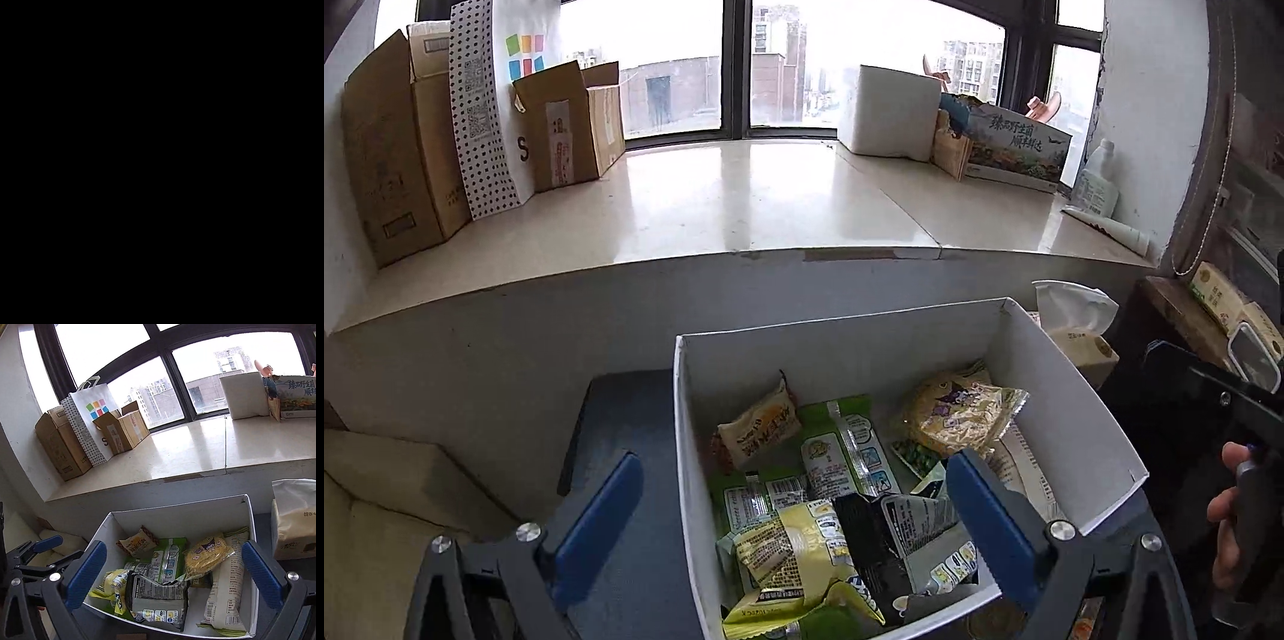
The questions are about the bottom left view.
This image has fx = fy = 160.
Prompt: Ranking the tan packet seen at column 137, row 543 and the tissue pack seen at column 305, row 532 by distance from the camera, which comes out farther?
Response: The tan packet.

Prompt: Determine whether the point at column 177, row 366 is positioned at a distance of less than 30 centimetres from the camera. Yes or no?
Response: no

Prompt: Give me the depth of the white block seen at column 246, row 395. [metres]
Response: I'd say 0.481 metres.

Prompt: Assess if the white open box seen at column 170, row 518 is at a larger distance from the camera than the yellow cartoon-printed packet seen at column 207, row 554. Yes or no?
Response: yes

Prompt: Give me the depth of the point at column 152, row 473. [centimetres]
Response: It's 41.1 centimetres away.

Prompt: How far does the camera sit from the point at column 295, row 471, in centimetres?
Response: Its depth is about 23.3 centimetres.

